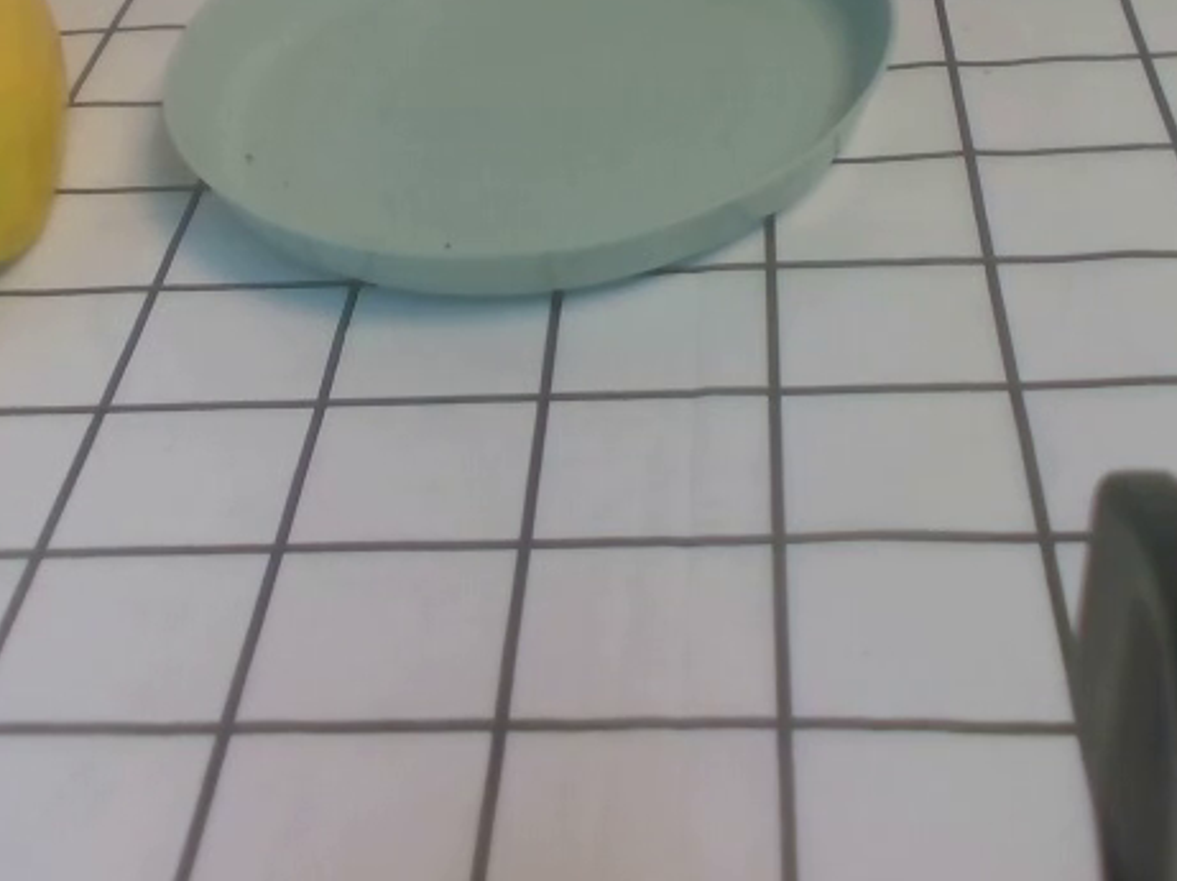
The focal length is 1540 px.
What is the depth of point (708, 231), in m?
0.351
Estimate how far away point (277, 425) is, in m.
0.329
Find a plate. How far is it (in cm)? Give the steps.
Pixel: (529, 77)
Endpoints: (167, 122), (890, 37)
Apparent span = sqrt((890 - 167)^2 + (122 - 37)^2) = 728 px
True span ≈ 18.4 cm
Distance from the camera = focal length * true span / apparent span = 1540 * 18.4 / 728 = 38.9 cm
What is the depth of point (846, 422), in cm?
31.5
